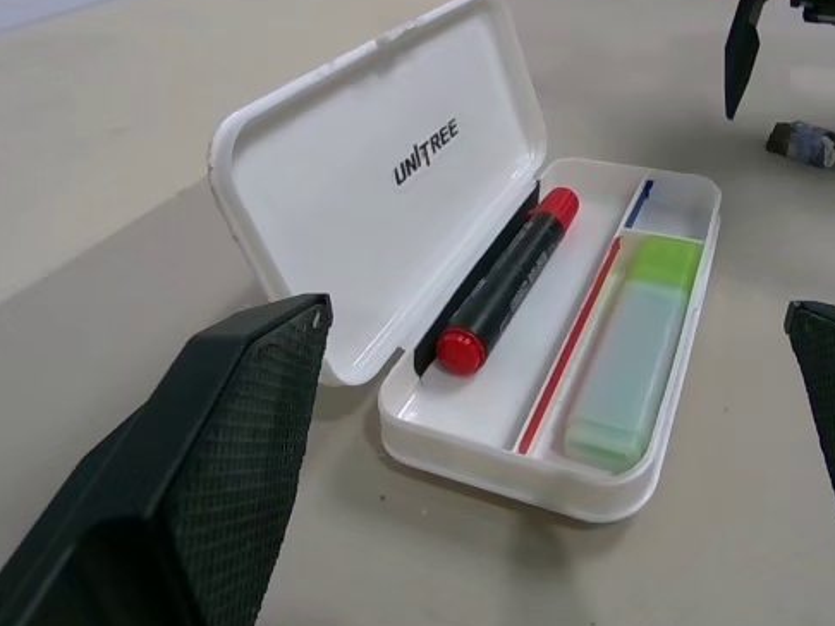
Prompt: Range to the red marker at (487, 312)? Use millimeters. No need to be exact.
Response: 229 mm.

Prompt: What depth does the camera see the green highlighter at (615, 405) at? Use millimeters. No need to be exact.
Response: 203 mm.

Prompt: Is the red cap at (459, 349) small enough across to fit a 38 mm opening? (yes/no)
Response: Yes.

Prompt: How wide is the green highlighter at (615, 405) from the gripper's point of view? Use millimeters. No need to be exact.
Response: 26 mm.

